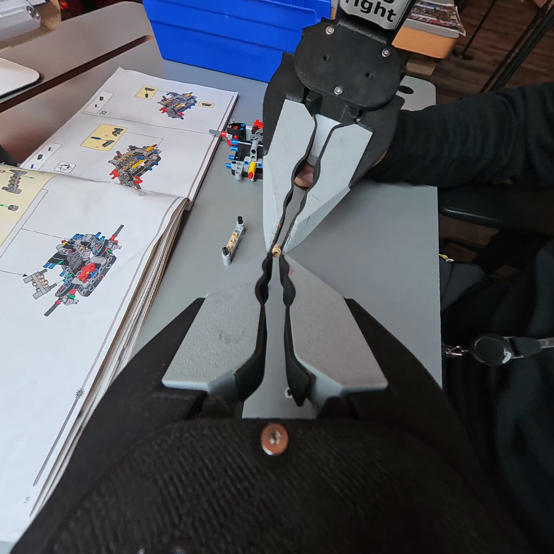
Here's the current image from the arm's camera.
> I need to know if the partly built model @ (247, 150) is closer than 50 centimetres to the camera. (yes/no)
Yes
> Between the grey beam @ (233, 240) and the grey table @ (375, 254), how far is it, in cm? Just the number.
15.2
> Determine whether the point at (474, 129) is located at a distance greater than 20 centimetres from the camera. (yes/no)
Yes
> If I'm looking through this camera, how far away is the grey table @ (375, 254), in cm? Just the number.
25.4
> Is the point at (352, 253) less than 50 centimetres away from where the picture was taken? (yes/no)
Yes
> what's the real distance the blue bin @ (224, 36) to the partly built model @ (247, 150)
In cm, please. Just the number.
27.1
